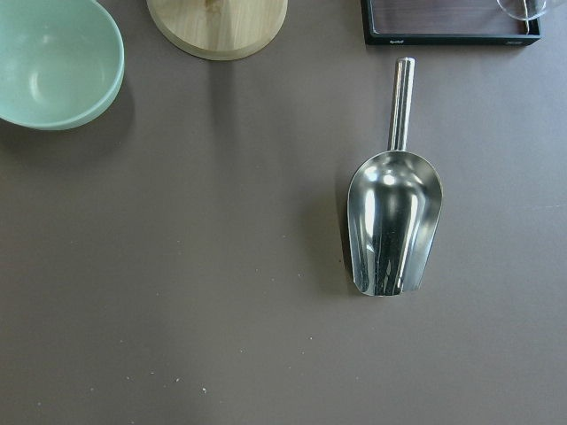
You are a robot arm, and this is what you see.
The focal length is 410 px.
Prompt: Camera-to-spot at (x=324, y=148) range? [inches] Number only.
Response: 17.4

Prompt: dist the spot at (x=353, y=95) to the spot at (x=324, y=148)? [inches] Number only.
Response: 2.8

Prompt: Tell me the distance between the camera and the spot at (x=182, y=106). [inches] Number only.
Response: 16.8

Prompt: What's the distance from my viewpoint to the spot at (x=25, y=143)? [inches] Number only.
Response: 15.7

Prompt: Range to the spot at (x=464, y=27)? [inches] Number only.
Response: 18.8

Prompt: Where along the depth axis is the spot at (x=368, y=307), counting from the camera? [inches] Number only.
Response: 16.7

